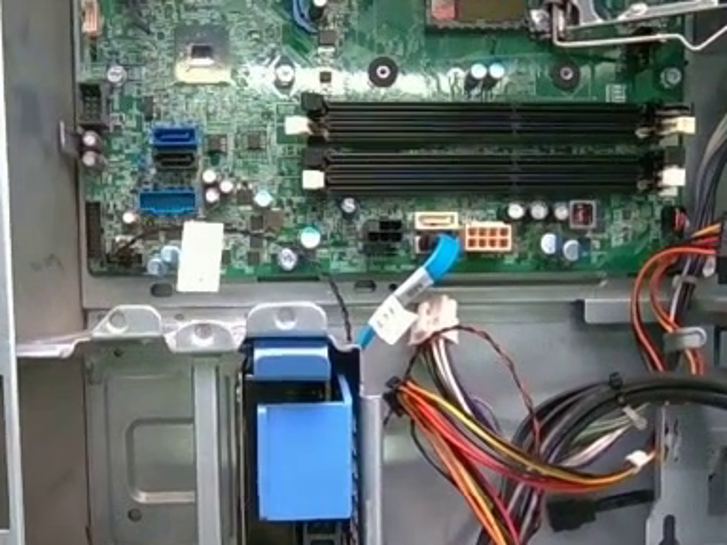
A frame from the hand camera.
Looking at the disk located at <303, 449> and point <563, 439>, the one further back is point <563, 439>.
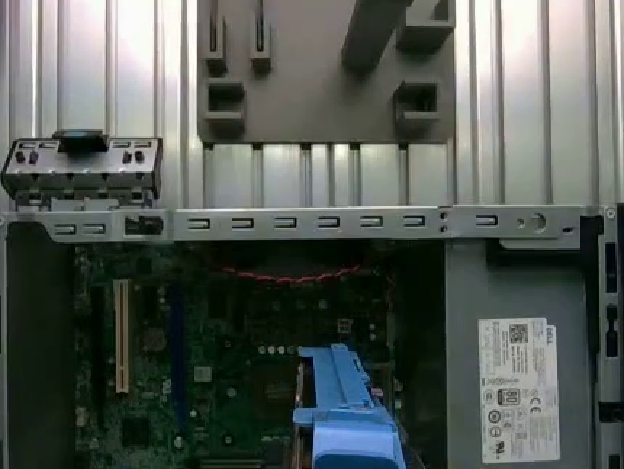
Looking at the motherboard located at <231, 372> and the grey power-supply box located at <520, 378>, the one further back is the motherboard.
